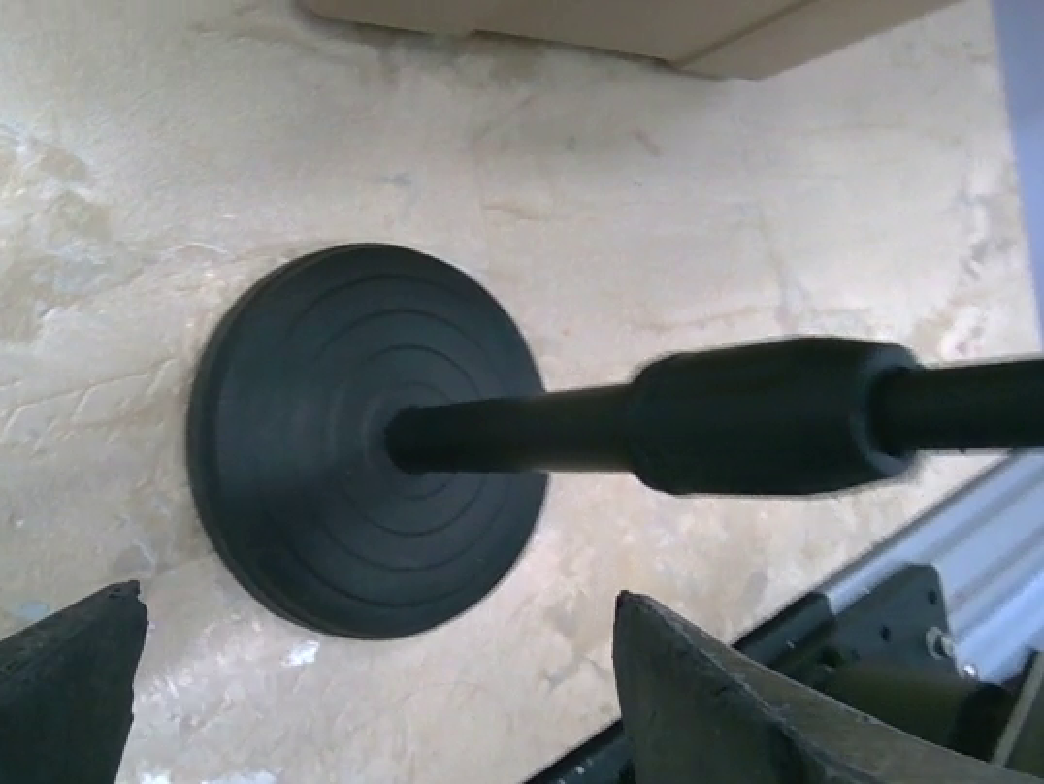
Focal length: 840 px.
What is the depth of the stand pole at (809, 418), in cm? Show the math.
Real span ≈ 2.2 cm
Endpoints: (809, 338), (809, 493)
Span in pixels = 493 − 338 = 155 px
Distance from the camera = focal length × real span / span in pixels = 840 × 2.2 / 155 = 11.9 cm
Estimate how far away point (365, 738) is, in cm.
23.8
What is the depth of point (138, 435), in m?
0.20
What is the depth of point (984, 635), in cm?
41.3
